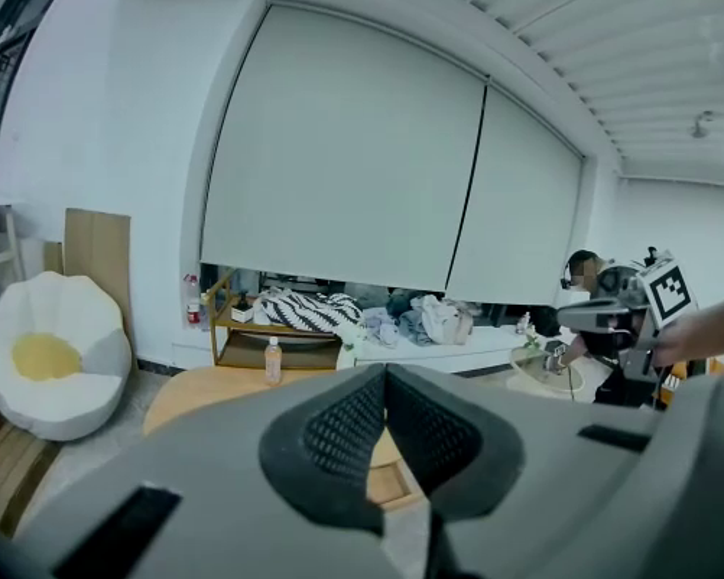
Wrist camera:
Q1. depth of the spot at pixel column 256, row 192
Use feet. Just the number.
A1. 4

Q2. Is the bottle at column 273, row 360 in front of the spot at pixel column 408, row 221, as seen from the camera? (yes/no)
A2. yes

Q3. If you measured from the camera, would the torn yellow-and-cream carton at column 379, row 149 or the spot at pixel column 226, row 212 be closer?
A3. not in view

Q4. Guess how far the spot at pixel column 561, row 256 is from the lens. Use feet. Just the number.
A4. 7

